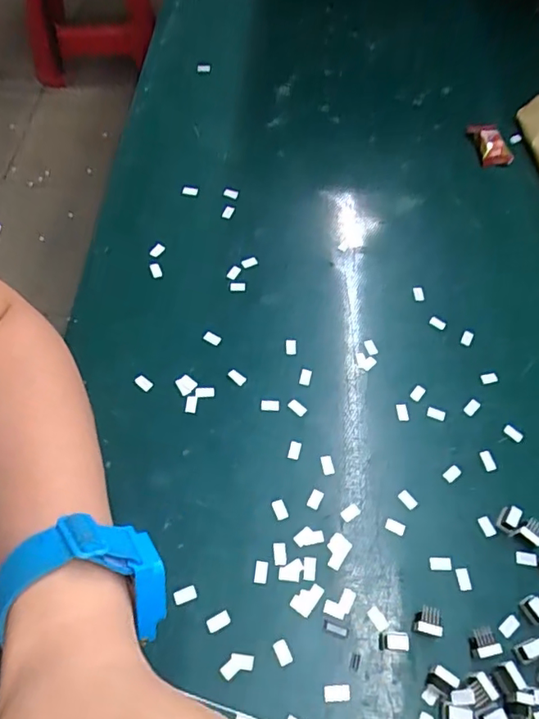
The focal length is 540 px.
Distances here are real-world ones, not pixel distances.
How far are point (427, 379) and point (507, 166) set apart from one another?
25.2cm

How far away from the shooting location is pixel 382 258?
422 millimetres

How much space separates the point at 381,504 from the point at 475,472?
6.5 cm

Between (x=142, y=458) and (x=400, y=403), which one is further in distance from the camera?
(x=400, y=403)

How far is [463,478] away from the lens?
0.333m

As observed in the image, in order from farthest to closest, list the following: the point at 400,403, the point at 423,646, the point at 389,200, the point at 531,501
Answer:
the point at 389,200 → the point at 400,403 → the point at 531,501 → the point at 423,646

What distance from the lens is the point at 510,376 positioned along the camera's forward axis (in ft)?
1.229

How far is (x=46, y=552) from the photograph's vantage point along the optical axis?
0.192 m

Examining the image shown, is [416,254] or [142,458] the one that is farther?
[416,254]

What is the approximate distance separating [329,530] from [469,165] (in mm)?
362

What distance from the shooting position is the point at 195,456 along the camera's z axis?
324 mm

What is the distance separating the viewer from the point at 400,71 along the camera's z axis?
0.469 m

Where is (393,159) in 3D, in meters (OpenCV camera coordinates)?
(0.113, -0.182, 0.494)

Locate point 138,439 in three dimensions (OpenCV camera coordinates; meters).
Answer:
(-0.080, 0.049, 0.330)

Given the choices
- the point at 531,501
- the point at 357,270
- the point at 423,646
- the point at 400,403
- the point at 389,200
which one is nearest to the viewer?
the point at 423,646

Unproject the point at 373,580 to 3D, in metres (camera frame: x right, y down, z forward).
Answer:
(0.057, 0.121, 0.298)

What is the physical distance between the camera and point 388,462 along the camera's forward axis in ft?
1.103

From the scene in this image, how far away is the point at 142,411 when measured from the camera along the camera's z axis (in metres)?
0.340

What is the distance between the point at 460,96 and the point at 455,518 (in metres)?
0.475

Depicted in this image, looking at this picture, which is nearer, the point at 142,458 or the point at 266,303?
the point at 142,458

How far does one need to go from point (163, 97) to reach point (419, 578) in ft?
1.704

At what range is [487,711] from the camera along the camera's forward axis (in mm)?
263

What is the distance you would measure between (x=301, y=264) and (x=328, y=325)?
0.055m
